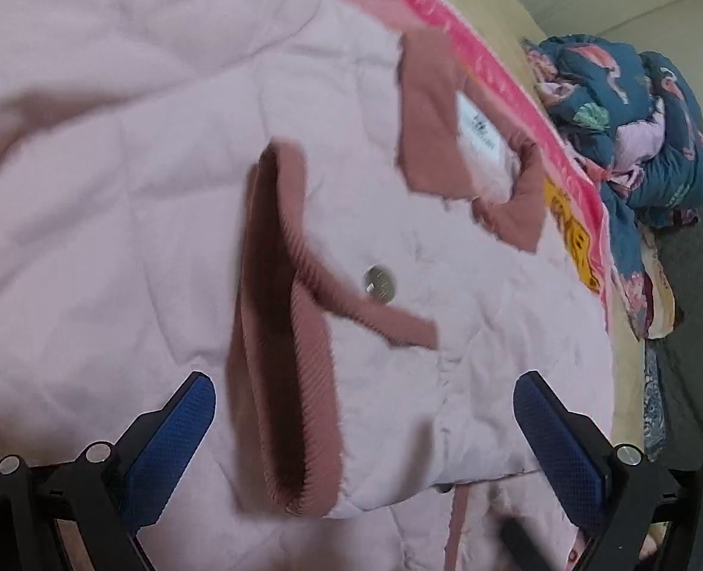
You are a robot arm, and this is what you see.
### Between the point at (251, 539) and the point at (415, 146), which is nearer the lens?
The point at (251, 539)

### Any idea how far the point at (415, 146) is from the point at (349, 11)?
12.2 cm

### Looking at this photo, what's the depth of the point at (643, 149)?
71.0 cm

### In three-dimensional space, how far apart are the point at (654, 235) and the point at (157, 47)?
162.7 cm

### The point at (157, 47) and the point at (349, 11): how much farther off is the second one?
9.3 cm

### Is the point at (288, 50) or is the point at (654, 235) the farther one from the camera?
The point at (654, 235)

